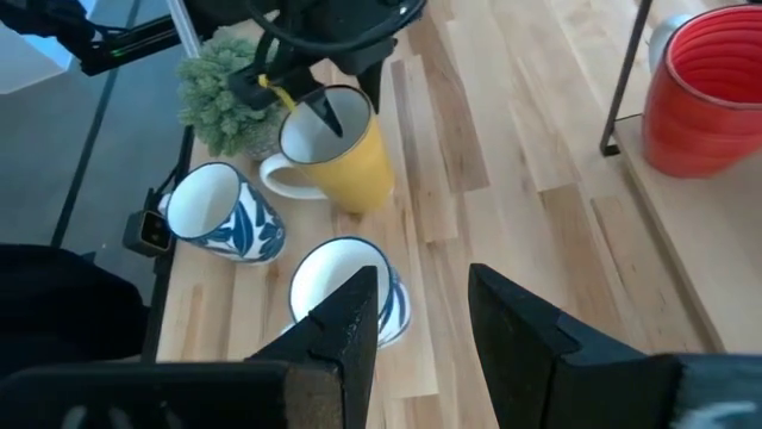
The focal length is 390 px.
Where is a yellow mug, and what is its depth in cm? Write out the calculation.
Position in the image: (345, 165)
Edge pixels: (280, 133), (387, 158)
Size in the image = sqrt((387 - 280)**2 + (158 - 133)**2) = 110 px
Actual size ~ 10.5 cm
Depth = focal length * actual size / size in the image = 390 * 10.5 / 110 = 37.2 cm
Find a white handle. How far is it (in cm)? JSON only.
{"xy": [300, 192], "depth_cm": 44.6}
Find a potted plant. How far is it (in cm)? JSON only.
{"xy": [236, 130], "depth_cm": 43.1}
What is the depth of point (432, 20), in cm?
55.7
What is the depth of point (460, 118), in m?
0.466
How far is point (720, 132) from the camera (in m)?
0.247
